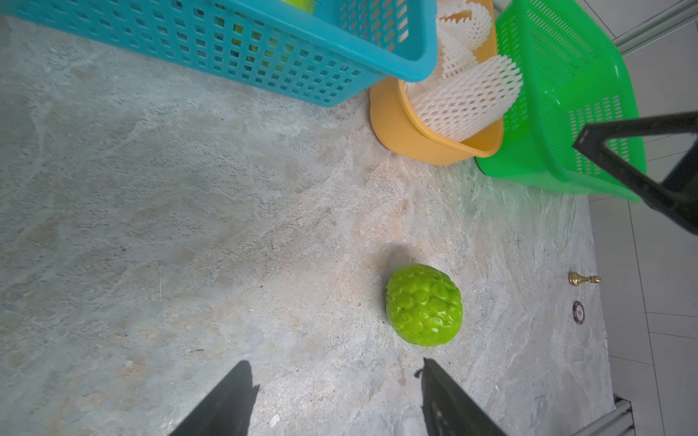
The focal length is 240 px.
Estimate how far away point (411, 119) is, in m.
0.219
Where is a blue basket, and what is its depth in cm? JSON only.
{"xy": [316, 58], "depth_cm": 17.3}
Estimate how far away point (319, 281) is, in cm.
22.6
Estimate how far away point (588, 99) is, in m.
0.469
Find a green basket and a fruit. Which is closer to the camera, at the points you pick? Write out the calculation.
Green basket: at (578, 88), depth ≈ 46.7 cm
Fruit: at (422, 295), depth ≈ 21.4 cm
Comparison: 21.4 < 46.7
Closer: fruit
